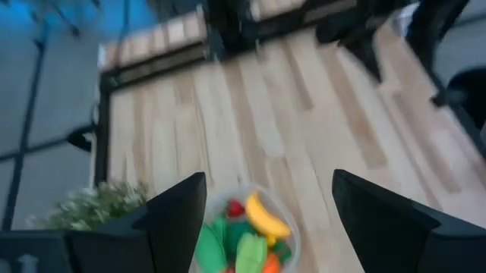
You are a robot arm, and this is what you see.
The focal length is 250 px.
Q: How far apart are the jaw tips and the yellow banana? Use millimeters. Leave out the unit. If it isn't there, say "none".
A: 333
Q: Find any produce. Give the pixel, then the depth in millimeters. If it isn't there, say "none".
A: (247, 235), 393 millimetres
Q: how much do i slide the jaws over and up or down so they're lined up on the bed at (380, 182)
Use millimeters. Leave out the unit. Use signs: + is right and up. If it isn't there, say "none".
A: none
